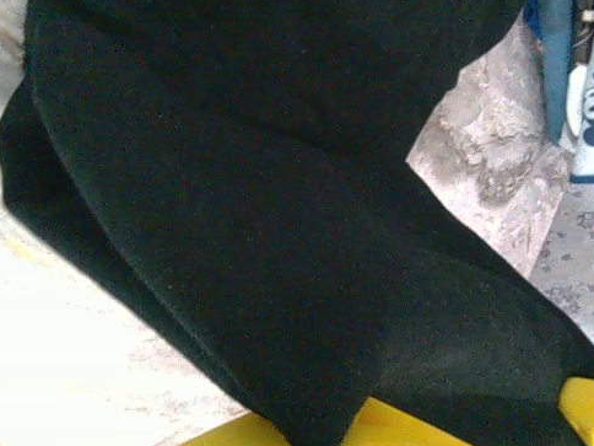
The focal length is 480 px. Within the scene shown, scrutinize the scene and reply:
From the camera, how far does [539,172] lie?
1.777ft

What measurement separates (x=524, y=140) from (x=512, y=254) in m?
0.15

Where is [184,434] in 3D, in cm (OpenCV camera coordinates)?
(-7.2, 13.5, 30.4)

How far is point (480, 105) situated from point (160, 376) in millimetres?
334

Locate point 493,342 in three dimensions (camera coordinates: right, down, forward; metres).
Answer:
(0.074, 0.044, 0.175)

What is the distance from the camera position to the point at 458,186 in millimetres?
431

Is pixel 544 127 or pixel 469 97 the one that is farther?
pixel 544 127

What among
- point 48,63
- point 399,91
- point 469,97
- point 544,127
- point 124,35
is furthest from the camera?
point 544,127

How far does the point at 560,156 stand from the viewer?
0.57 meters

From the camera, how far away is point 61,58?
17.5 centimetres

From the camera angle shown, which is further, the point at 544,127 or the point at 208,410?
the point at 544,127

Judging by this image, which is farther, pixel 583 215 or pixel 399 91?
pixel 583 215

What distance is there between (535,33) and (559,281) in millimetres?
382

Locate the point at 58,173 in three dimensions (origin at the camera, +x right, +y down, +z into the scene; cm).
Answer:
(-8.8, -1.8, 18.2)

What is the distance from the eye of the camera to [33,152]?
0.18 meters

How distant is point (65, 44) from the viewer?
181mm

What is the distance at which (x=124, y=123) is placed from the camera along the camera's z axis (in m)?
0.17

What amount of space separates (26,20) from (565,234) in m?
0.69

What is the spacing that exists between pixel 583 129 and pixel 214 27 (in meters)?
0.37

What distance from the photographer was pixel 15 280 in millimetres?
210

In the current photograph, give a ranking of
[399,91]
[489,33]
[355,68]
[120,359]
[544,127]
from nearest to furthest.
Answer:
[120,359] < [355,68] < [399,91] < [489,33] < [544,127]

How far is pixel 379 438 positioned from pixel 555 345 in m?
0.16

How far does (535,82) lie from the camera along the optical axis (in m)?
0.47
